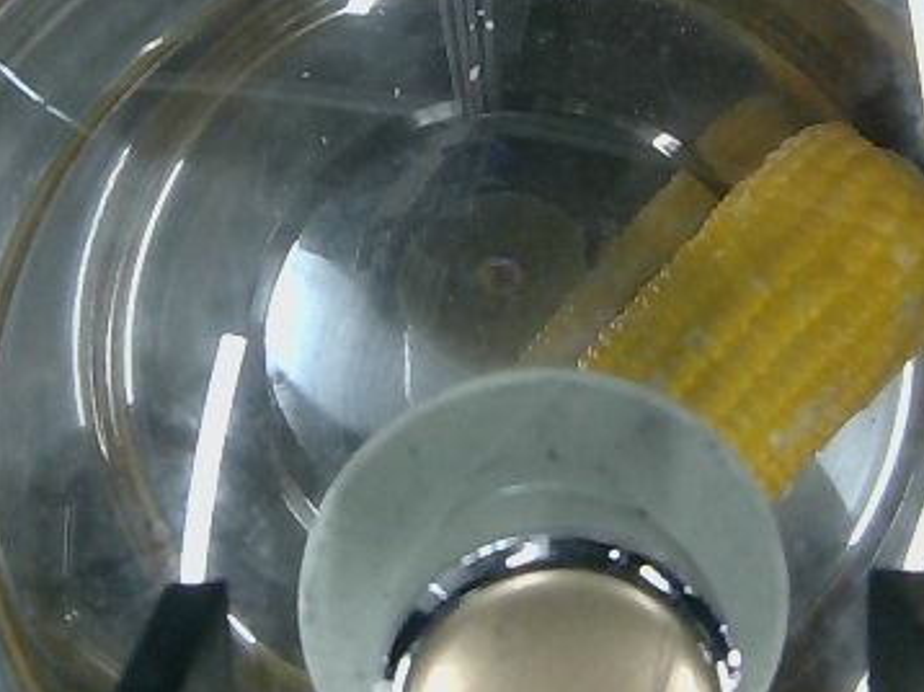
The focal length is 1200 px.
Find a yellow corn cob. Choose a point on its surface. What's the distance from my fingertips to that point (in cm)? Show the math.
Where the fingertips would meet: pixel (542, 613), depth ≈ 16.0 cm
Yellow corn cob: pixel (827, 308), depth ≈ 23.7 cm
Forward = object depth - fingertip depth = 23.7 - 16.0 = 7.7 cm
Right of the fingertips ≈ 6.2 cm
Down from the fingertips ≈ -3.2 cm
Total distance = √(forward² + right² + down²) = √(7.7² + 6.2² + (-3.2)²) = 10.4 cm
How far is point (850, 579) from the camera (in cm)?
28.2
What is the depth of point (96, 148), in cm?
21.4
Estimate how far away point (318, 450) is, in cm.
30.1
